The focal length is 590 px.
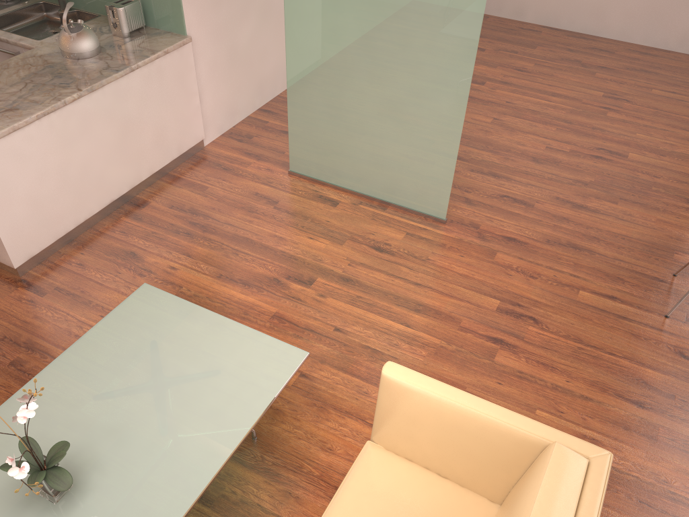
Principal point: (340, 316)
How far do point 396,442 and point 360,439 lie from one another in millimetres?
573

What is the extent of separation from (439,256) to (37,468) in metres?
2.78

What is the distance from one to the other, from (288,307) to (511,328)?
4.41ft

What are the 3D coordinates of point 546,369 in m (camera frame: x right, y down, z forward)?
(1.16, 0.30, 3.34)

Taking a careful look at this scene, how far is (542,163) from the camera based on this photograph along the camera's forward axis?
4.93 m

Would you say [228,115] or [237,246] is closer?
[237,246]

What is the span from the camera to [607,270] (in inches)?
156

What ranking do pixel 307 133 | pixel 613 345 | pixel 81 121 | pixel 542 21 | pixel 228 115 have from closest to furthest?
pixel 613 345, pixel 81 121, pixel 307 133, pixel 228 115, pixel 542 21

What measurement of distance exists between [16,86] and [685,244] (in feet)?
15.0

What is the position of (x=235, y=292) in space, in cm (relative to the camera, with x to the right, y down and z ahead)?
(-65, -15, 371)

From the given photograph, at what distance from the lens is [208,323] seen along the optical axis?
2735mm

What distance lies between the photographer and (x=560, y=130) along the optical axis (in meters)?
5.36

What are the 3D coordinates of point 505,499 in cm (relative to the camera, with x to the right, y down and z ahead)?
(62, 69, 224)

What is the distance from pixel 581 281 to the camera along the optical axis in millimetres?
3884

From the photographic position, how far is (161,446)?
89.2 inches

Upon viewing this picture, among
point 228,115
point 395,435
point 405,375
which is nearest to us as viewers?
point 405,375

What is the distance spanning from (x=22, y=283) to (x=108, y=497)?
216 cm

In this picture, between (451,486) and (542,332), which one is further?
(542,332)

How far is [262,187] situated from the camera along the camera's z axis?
15.0ft

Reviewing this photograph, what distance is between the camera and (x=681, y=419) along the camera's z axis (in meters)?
3.12

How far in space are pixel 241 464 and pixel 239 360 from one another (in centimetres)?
59

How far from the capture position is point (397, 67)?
3.74 m

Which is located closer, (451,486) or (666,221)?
(451,486)
